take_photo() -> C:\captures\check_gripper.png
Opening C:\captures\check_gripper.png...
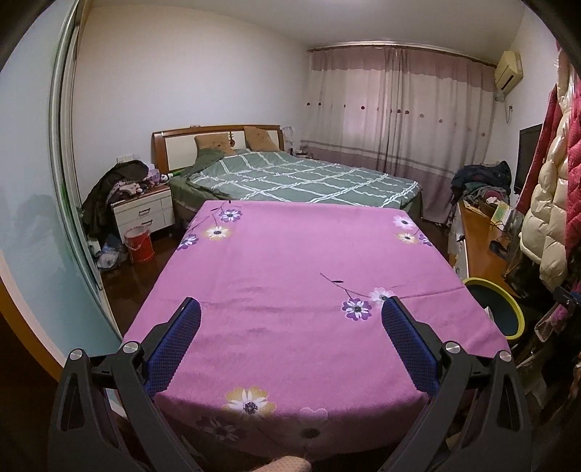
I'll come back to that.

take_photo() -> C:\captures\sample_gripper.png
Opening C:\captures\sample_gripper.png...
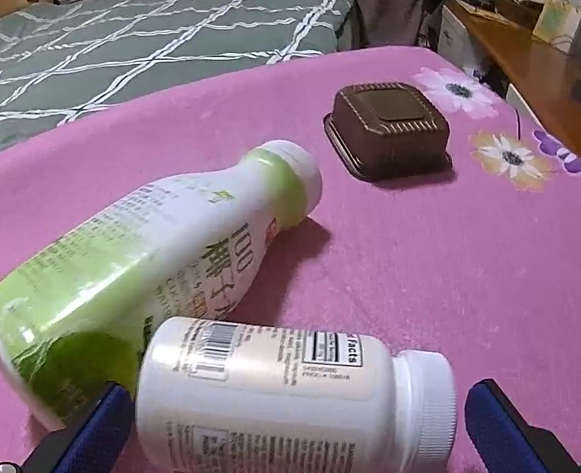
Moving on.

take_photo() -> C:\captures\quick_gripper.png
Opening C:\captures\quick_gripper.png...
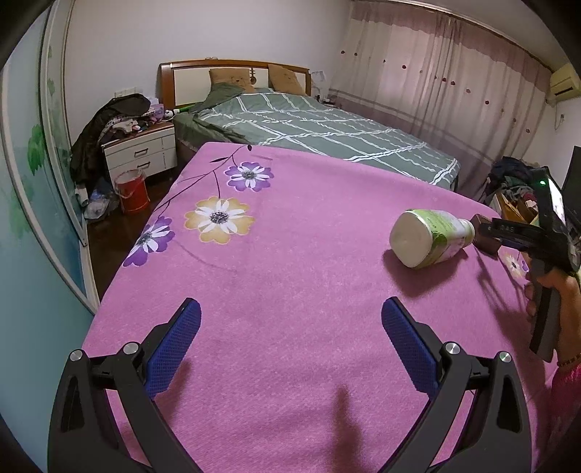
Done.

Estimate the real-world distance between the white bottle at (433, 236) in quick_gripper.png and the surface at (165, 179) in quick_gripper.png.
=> ~1.9 m
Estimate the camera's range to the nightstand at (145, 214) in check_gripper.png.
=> ~1.7 m
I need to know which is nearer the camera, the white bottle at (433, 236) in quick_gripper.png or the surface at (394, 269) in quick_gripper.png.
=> The white bottle at (433, 236) in quick_gripper.png
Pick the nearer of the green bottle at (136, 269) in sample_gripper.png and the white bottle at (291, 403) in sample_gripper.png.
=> The white bottle
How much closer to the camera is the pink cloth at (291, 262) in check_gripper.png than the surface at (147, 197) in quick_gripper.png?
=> 1.0 m
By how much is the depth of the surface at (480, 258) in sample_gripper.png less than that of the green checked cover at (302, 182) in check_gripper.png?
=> 1.6 m
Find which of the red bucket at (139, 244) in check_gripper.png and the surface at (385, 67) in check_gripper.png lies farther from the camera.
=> The surface at (385, 67) in check_gripper.png
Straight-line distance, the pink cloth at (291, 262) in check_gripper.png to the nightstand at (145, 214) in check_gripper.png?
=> ~1.8 m
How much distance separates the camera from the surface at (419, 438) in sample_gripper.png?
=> ~0.1 m
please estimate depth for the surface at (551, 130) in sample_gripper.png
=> ~0.7 m
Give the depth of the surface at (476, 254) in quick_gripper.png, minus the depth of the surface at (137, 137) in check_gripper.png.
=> -1.4 m
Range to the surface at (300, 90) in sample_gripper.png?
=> ~0.3 m
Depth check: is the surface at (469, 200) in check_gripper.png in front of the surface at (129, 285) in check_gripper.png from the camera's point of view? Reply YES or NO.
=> NO
